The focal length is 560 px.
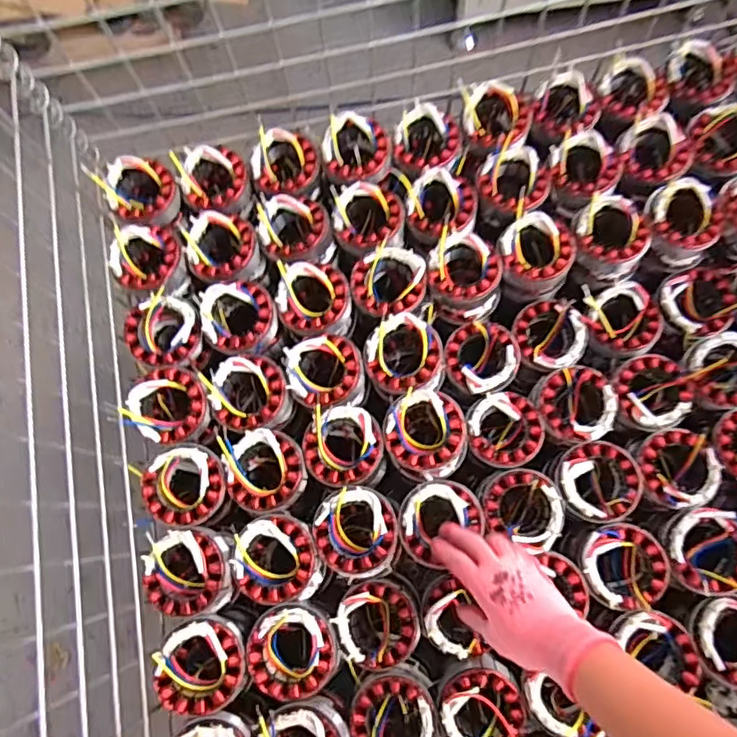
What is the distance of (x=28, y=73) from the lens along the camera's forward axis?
56.3 cm

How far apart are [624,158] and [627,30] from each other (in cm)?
15.1

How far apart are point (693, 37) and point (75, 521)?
87.9 centimetres

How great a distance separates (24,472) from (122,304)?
28.7cm

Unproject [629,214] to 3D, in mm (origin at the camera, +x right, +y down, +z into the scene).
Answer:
(304, -179, 656)

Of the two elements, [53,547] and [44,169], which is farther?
[44,169]

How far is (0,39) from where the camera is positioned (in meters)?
0.515

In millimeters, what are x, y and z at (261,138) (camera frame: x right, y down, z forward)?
(-131, -280, 686)

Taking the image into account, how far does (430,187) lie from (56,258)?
0.429 metres

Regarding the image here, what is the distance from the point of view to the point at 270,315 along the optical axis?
2.114 feet

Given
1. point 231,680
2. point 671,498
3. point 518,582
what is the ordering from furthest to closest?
point 671,498
point 231,680
point 518,582

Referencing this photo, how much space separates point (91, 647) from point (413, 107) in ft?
2.174

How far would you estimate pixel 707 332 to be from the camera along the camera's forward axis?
0.667 meters

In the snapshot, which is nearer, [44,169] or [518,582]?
[518,582]

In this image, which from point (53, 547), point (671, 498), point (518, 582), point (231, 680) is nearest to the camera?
point (53, 547)

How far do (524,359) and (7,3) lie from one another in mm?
1091

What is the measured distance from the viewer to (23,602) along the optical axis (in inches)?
15.60

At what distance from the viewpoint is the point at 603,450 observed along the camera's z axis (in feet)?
2.058

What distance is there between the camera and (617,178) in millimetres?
680

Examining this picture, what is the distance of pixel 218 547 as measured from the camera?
57.6cm

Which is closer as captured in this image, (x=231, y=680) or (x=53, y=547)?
(x=53, y=547)

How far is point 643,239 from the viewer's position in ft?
2.154

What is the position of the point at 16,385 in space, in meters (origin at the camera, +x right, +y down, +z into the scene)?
(-0.276, 0.013, 0.442)
